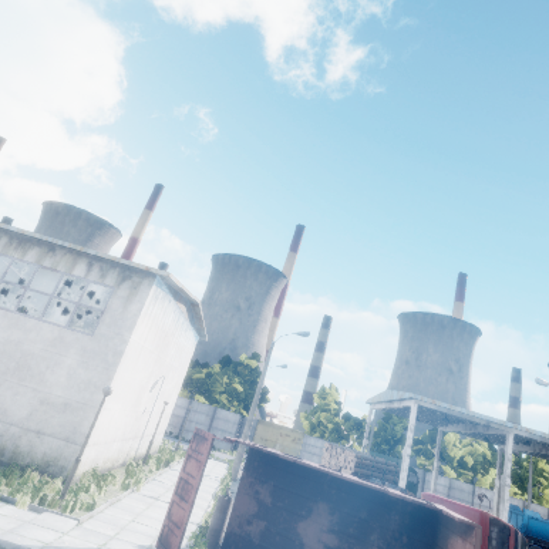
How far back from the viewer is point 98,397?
18.2 meters

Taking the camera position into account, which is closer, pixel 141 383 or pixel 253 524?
pixel 253 524

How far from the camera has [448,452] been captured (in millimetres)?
62732

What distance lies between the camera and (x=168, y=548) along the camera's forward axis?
506 inches

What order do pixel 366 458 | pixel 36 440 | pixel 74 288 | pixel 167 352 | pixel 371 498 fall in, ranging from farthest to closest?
pixel 366 458 > pixel 74 288 > pixel 167 352 > pixel 36 440 > pixel 371 498

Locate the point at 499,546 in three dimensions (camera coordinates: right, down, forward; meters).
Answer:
(6.17, 7.25, 13.10)

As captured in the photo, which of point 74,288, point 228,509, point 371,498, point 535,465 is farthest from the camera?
point 535,465

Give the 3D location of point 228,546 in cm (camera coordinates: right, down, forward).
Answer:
(-120, 731, 1366)

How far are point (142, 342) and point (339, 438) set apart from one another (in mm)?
46656

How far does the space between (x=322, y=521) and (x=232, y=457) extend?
118 ft

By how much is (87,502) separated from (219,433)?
1394 inches

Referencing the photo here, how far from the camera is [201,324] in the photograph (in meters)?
31.9

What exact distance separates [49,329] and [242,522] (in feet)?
34.7

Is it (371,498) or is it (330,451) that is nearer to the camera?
(371,498)

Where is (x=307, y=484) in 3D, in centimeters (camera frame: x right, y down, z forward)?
(97, 560, 1327)

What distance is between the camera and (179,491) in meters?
13.6

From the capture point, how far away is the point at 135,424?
24388 millimetres

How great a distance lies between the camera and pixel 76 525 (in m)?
13.6

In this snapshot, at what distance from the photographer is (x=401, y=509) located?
39.3 ft

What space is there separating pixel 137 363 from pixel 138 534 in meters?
7.73

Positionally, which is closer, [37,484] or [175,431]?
[37,484]

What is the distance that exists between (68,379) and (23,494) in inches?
188

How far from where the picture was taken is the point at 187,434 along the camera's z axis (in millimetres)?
49325
